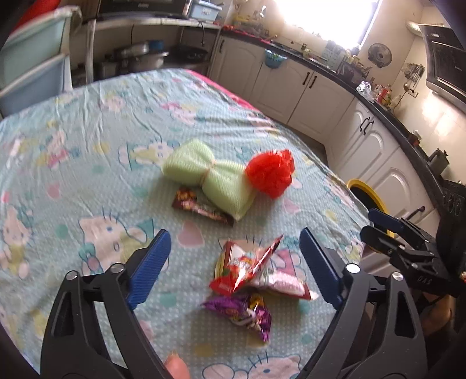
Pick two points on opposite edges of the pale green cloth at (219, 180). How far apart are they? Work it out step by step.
Actual span ≈ 12.9 cm
Edges: (173, 151), (253, 201)
Apparent span = √((253 - 173)² + (201 - 151)²) = 94 px
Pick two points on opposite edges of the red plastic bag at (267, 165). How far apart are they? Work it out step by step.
Actual span ≈ 6.3 cm
Edges: (256, 156), (290, 184)
Apparent span = √((290 - 256)² + (184 - 156)²) = 44 px
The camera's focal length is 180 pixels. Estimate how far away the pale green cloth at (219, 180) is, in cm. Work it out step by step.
Depth = focal length · actual span / apparent span = 180 · 12.9 / 94 = 24.7 cm
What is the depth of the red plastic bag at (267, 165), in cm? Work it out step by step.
Depth = focal length · actual span / apparent span = 180 · 6.3 / 44 = 25.8 cm
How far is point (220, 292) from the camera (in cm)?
13.4
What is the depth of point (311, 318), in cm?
17.0
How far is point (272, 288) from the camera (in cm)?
16.6
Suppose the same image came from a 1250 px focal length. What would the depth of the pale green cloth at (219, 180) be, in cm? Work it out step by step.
Depth = focal length · actual span / apparent span = 1250 · 12.9 / 94 = 171.5 cm
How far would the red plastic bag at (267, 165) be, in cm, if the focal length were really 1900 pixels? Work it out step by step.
Depth = focal length · actual span / apparent span = 1900 · 6.3 / 44 = 272.0 cm
